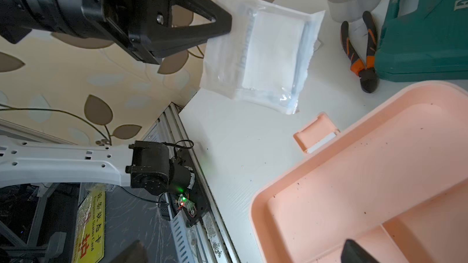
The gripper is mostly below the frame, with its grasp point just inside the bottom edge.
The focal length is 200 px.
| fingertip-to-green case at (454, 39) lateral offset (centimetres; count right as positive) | +25.7 |
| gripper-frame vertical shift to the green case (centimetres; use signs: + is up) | +8.5 |
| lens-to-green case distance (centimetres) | 23.6 |
